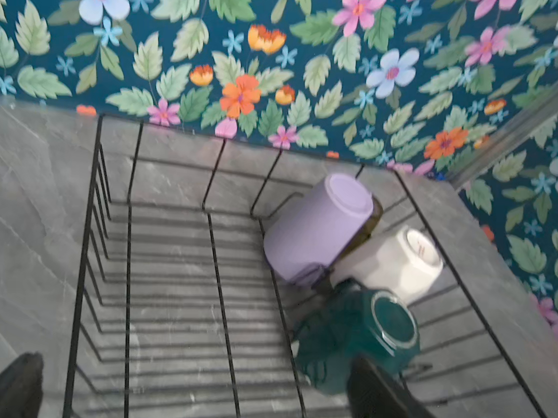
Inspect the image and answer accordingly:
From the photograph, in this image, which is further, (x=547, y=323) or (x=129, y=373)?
(x=547, y=323)

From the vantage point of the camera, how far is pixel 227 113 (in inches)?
23.63

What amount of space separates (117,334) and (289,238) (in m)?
0.224

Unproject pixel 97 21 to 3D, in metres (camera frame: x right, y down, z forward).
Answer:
(-0.253, -0.247, 0.409)

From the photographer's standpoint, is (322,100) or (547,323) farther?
(547,323)

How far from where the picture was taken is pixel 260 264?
481mm

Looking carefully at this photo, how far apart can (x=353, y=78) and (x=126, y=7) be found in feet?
1.313

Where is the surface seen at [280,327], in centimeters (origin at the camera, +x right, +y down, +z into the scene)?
(-0.5, 13.7, 44.2)

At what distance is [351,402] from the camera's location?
10.9cm

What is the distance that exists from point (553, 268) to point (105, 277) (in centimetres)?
82.4

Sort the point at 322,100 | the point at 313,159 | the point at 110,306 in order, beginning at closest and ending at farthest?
the point at 110,306, the point at 322,100, the point at 313,159

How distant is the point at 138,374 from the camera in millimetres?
330

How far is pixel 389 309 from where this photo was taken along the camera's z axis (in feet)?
1.162

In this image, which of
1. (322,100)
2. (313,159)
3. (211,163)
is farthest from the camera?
(313,159)

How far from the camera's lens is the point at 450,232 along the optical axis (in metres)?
0.775

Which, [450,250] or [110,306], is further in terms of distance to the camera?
[450,250]

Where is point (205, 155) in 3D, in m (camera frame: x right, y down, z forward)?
(-0.129, -0.085, 0.556)

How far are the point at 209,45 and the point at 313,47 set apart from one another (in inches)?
6.74

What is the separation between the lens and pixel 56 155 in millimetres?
411

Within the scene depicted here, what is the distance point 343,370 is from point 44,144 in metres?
0.454

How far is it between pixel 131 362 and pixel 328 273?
247 mm

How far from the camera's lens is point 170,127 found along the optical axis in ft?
1.897

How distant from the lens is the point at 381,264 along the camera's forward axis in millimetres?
435
